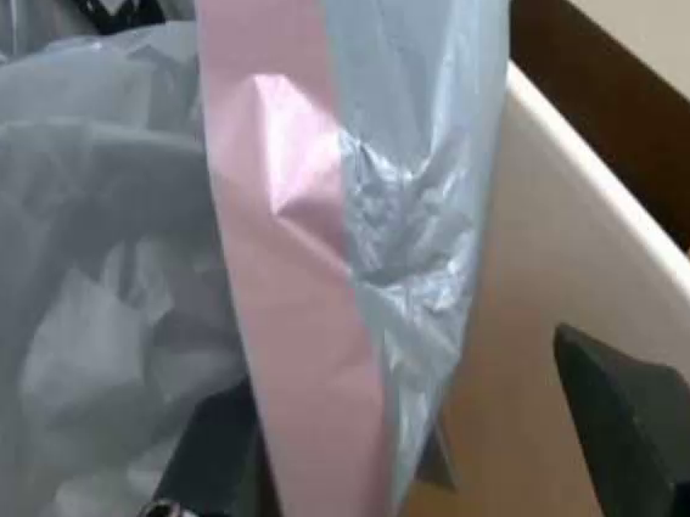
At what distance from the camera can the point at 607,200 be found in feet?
0.453

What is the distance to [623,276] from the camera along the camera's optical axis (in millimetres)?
138

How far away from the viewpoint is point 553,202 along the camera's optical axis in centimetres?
15.1

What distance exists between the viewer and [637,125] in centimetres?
38.4

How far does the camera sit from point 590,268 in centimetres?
14.6

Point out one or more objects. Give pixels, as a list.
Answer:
- pink drawstring band (287, 246)

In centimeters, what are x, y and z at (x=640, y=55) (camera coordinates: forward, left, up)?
(36.9, -18.9, 9.7)

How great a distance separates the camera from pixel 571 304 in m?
0.153

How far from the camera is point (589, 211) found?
142 millimetres

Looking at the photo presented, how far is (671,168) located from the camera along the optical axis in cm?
37.4
